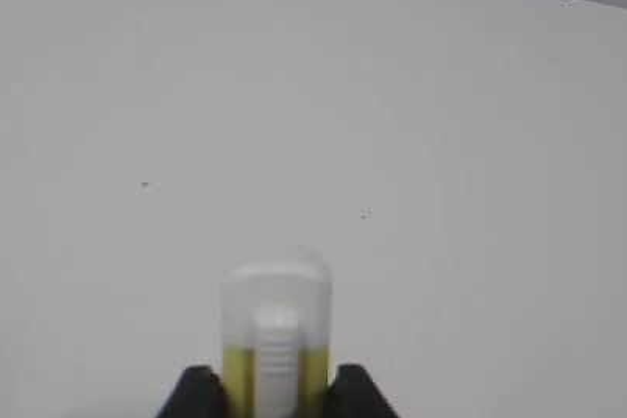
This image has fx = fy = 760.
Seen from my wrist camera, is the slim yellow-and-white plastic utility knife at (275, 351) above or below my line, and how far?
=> 12 mm up
